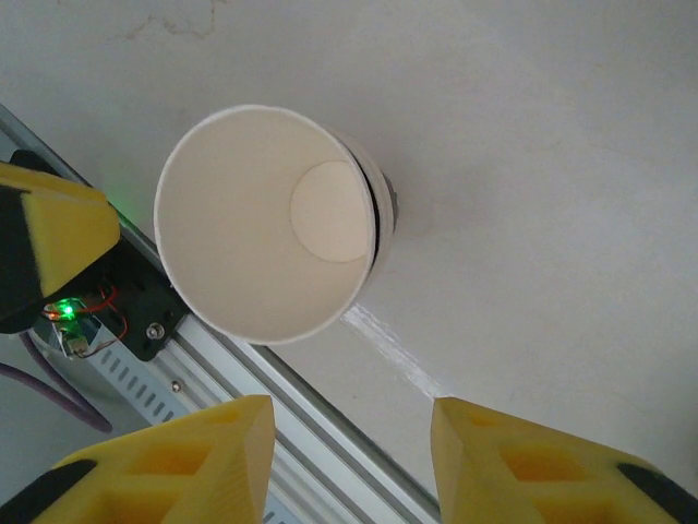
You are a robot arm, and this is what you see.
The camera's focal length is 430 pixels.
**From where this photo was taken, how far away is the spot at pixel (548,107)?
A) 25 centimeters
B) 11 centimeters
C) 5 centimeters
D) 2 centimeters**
A

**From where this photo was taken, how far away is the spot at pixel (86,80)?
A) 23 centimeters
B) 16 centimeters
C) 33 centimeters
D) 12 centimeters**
C

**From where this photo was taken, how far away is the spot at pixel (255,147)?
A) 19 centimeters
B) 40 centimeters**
A

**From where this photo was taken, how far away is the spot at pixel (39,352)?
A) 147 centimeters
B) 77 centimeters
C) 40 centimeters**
C

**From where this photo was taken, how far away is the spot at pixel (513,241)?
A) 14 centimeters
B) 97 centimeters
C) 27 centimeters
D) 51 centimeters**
C

